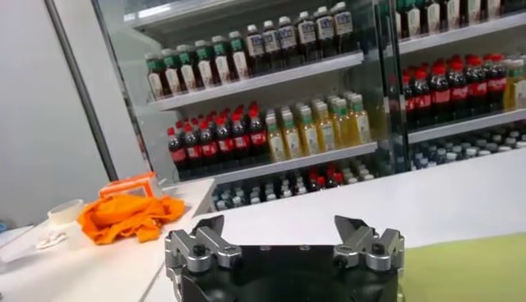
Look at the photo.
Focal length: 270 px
How far away does the cloth located at (119, 216) sit from the point where this was shot?
(A) 7 in (B) 26 in (C) 13 in (D) 52 in
(B) 26 in
What length does the cloth located at (119, 216) have?
(A) 9 in (B) 2 in (C) 1 in (D) 4 in
(A) 9 in
